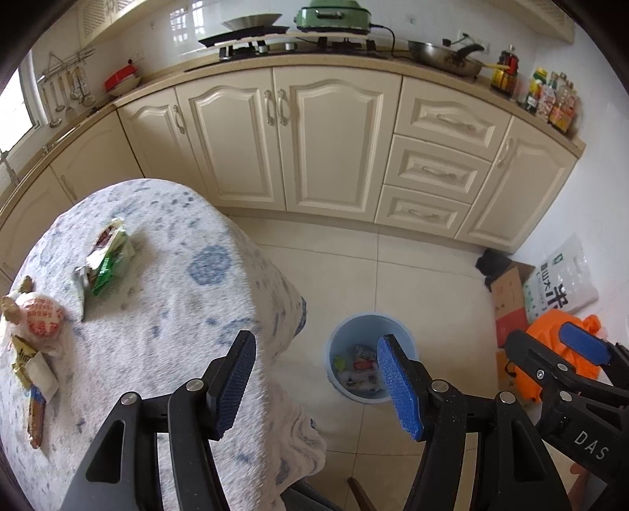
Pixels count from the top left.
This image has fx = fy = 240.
- range to pixel (342, 189): 96 centimetres
- deeper of pixel (322, 300) and pixel (120, 274): pixel (322, 300)
- measured depth of pixel (450, 405): 6 centimetres
- depth to pixel (331, 188): 96 centimetres
- z offset pixel (435, 238) from pixel (254, 126): 34 centimetres
